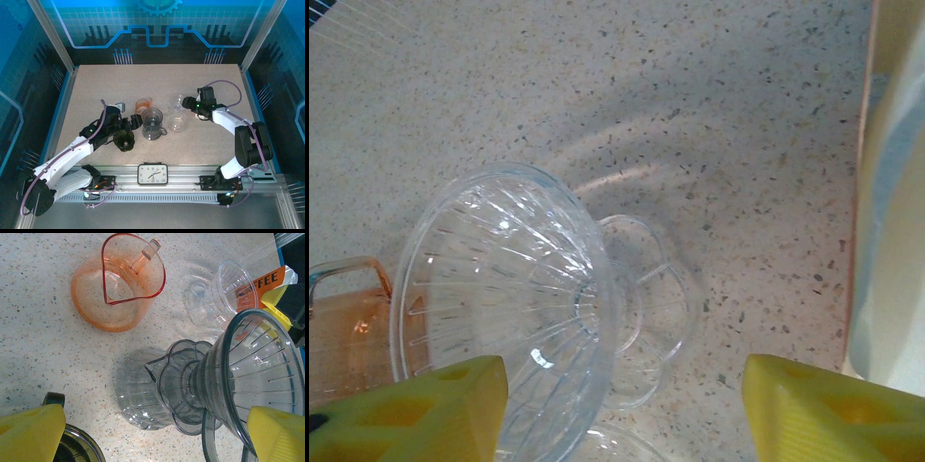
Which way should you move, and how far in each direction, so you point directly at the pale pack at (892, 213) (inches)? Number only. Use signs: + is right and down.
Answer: (+4.0, -0.7)
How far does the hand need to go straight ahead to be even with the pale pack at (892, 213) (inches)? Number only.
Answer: 2.4
